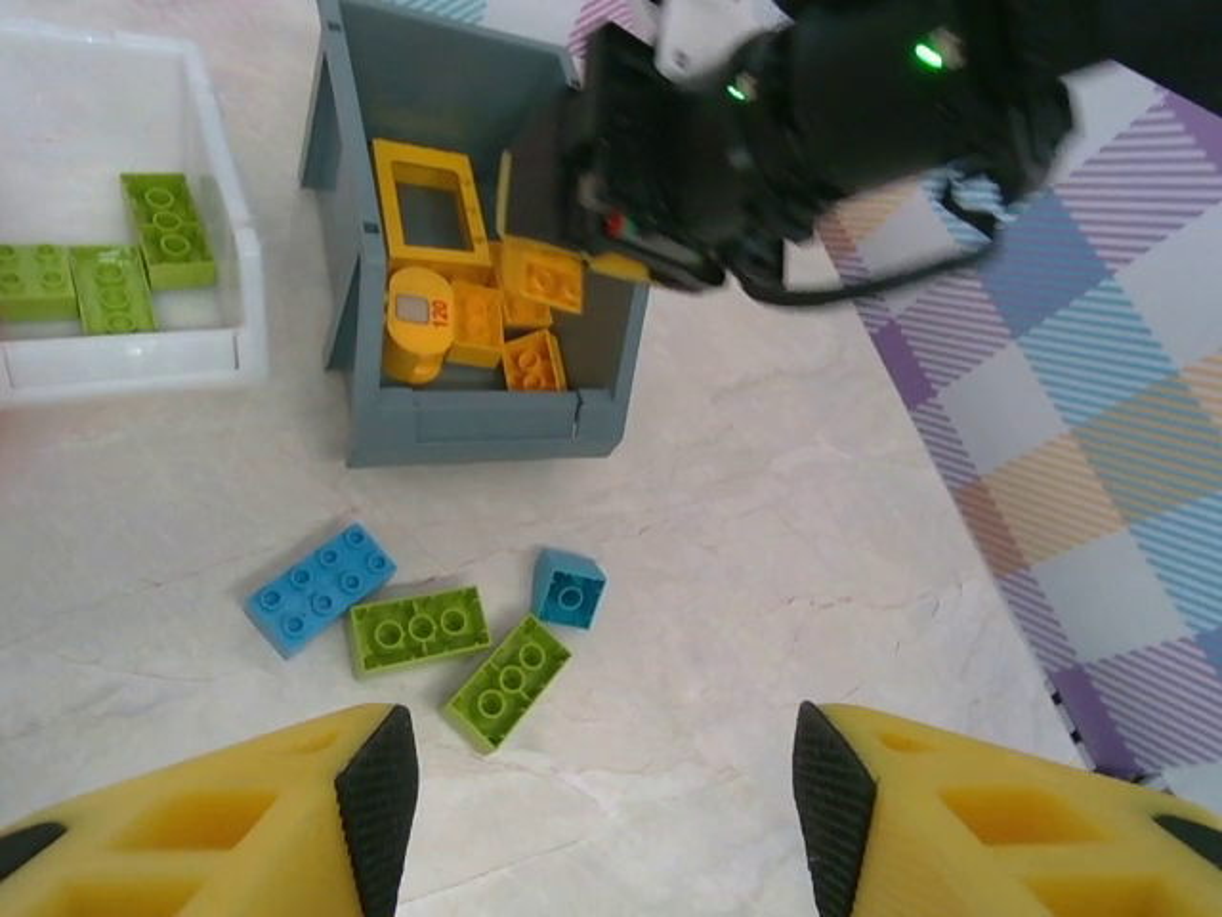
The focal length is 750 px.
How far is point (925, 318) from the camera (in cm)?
71.1
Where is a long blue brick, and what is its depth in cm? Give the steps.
Pixel: (319, 587)
Edge pixels: (262, 632), (377, 543)
Span in pixels = sqrt((377 - 262)^2 + (632 - 543)^2) = 145 px
True span: about 6.5 cm
Distance = focal length * true span / span in pixels = 750 * 6.5 / 145 = 33.6 cm
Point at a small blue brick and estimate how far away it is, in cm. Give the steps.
Pixel: (568, 589)
Edge pixels: (556, 625), (575, 555)
Span in pixels = sqrt((575 - 556)^2 + (625 - 555)^2) = 73 px
True span: about 3.9 cm
Distance = focal length * true span / span in pixels = 750 * 3.9 / 73 = 40.1 cm
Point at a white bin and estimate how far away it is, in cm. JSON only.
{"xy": [134, 363], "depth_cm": 34.0}
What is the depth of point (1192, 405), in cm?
53.7
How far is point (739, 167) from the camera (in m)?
0.230
